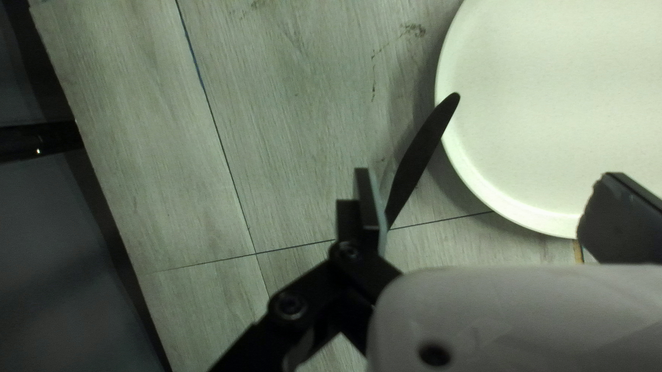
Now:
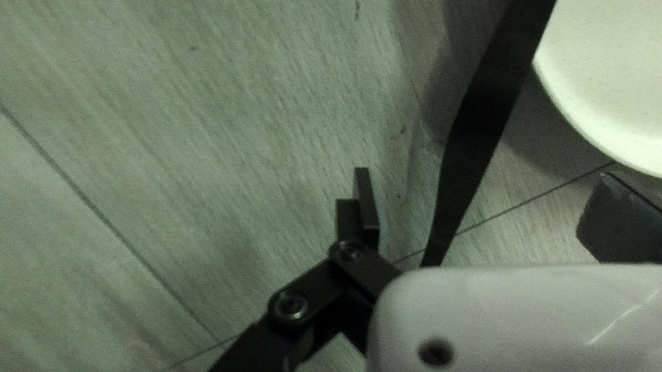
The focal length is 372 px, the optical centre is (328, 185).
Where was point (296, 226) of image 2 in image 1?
[316, 195]
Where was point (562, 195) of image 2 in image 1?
[464, 222]
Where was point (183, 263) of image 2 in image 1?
[254, 197]
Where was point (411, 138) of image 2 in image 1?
[386, 165]
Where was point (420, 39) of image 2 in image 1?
[400, 117]
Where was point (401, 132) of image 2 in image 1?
[382, 160]
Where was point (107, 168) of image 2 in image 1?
[238, 138]
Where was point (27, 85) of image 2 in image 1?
[221, 92]
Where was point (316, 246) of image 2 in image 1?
[324, 209]
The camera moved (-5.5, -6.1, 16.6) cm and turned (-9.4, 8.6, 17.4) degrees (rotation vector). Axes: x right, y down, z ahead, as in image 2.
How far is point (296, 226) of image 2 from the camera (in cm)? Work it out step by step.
In image 1: (316, 195)
Lens distortion: small
Corrected for the turn = (316, 195) rotated by (9.4, -8.6, -17.4) degrees = (254, 146)
Disparity in y = 146 − 226 = -80 px
Pixels from centre = 146 − 185 = -39 px
Depth = (focal length × move down − pixels from centre × move ahead) ÷ disparity = (372 × (-6.1) − (-39) × 16.6) ÷ (-80) = (-2269.2 − (-647.4)) ÷ (-80) = -1621.8 ÷ (-80) = 20.3 cm
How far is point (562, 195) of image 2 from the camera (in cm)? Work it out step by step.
In image 1: (464, 222)
Lens distortion: small
Corrected for the turn = (464, 222) rotated by (9.4, -8.6, -17.4) degrees = (400, 129)
Disparity in x = 400 − 562 = -162 px
Pixels from centre = 400 − 328 = 72 px
Depth = (focal length × move right − pixels from centre × move ahead) ÷ disparity = (372 × (-5.5) − 72 × 16.6) ÷ (-162) = (-2046 − 1195.2) ÷ (-162) = -3241.2 ÷ (-162) = 20.0 cm
